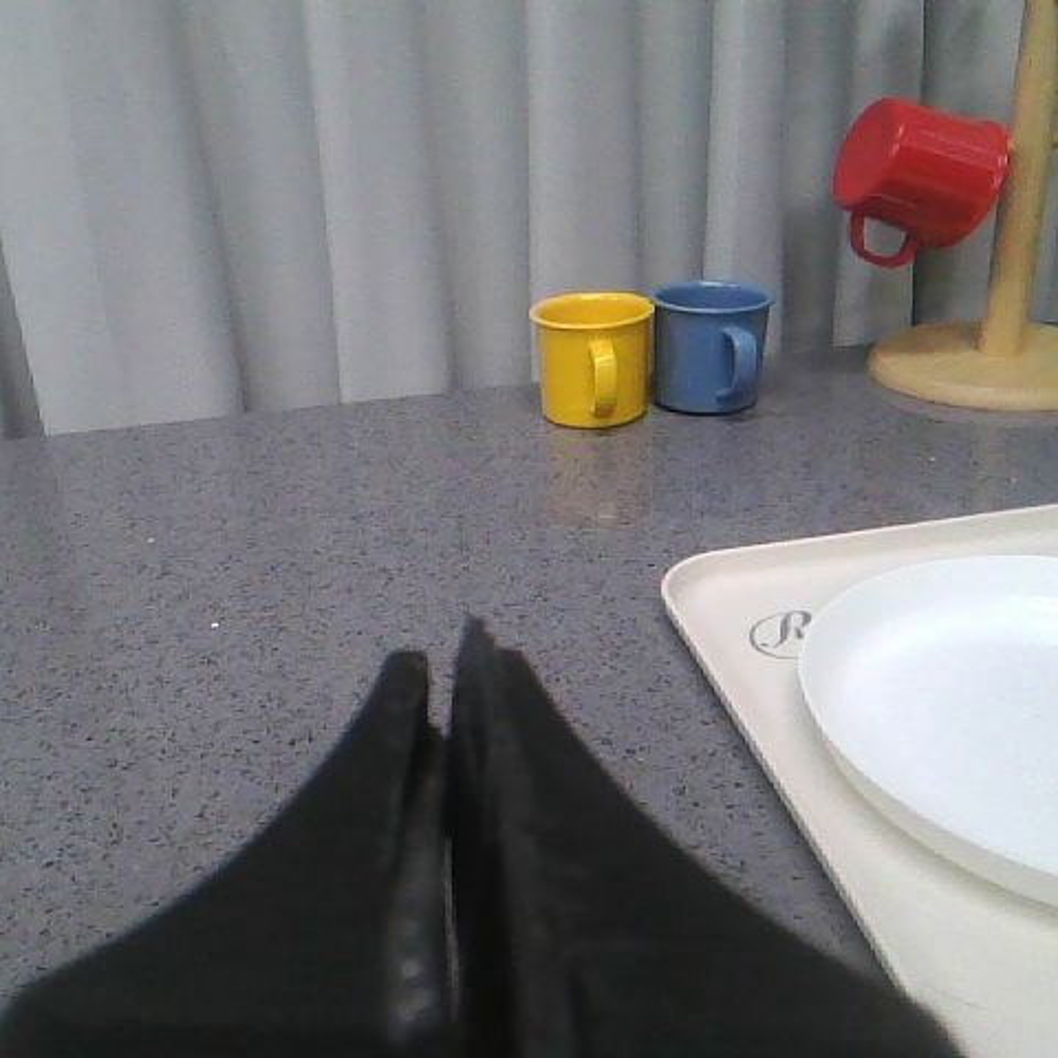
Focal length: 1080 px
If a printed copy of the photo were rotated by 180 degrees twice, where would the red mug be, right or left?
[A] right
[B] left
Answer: [A]
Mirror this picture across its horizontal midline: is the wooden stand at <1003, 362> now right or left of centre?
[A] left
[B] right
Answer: [B]
